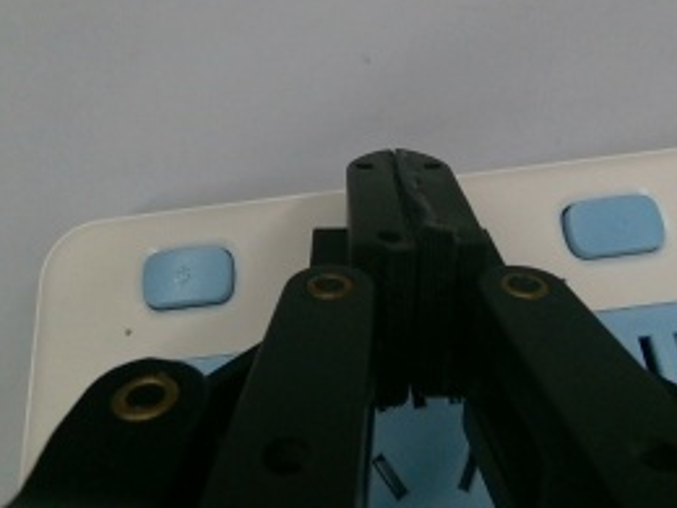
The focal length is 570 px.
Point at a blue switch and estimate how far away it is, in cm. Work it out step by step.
Pixel: (186, 272)
Opposite edges: (145, 282), (233, 272)
Apparent size = sqrt((233 - 145)^2 + (282 - 272)^2) = 89 px
Actual size ≈ 1.8 cm
Distance = focal length * actual size / apparent size = 570 * 1.8 / 89 = 11.5 cm
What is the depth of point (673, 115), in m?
0.152
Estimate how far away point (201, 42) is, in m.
0.172
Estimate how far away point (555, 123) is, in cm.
15.3
